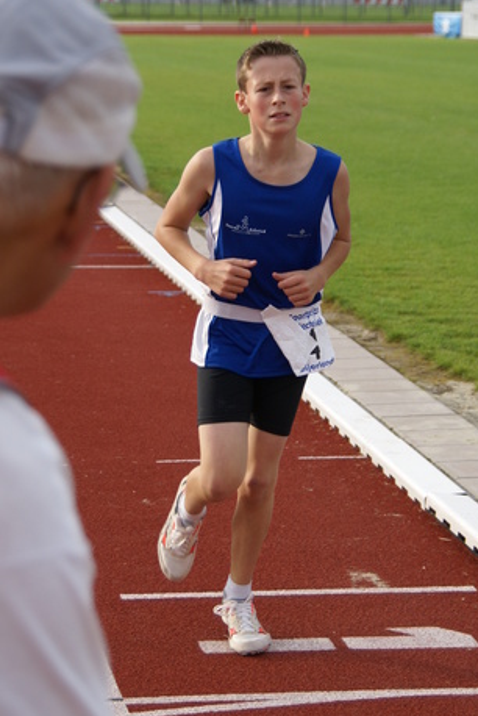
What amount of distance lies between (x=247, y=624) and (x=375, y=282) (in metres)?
7.06

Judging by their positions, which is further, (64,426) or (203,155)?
(64,426)

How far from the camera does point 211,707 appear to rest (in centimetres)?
469

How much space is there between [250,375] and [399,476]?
2.04 metres

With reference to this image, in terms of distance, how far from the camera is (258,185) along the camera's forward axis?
4.99 meters

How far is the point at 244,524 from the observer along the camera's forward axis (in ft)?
17.0

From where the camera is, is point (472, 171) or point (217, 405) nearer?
point (217, 405)

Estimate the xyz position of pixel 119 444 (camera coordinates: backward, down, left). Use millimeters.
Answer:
(-7575, 455, 628)

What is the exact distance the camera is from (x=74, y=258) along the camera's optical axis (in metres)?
1.52

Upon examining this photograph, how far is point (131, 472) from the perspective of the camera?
713 cm

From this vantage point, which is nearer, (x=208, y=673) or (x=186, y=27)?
(x=208, y=673)

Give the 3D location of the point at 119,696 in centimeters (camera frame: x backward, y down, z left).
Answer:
(-475, 111, 39)

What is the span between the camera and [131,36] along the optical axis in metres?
56.7

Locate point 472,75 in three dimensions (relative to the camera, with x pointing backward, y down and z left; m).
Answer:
(-35.72, -7.08, -5.87)

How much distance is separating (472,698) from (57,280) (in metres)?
3.63

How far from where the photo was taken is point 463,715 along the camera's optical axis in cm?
467

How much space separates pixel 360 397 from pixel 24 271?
684cm

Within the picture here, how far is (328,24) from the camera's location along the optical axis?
235ft

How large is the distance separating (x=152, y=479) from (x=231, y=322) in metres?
2.14

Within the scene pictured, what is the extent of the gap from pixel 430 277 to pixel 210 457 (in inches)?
294

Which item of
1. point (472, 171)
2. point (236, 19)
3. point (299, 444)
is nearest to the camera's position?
point (299, 444)

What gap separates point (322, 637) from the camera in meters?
5.27

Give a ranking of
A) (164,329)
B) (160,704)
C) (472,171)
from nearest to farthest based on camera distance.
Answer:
1. (160,704)
2. (164,329)
3. (472,171)
